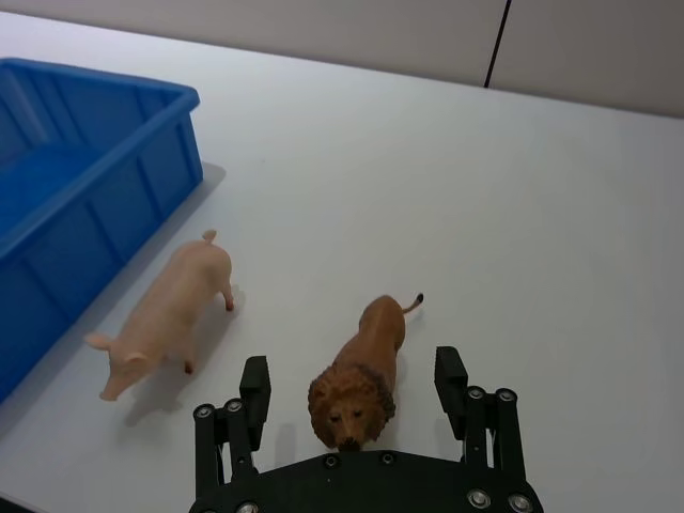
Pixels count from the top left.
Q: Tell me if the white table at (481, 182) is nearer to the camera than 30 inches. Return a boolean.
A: True
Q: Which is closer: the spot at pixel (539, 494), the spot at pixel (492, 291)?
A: The spot at pixel (539, 494)
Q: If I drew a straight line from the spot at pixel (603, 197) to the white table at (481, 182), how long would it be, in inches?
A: Approximately 3.9 inches
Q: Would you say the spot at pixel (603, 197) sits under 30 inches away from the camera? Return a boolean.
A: True
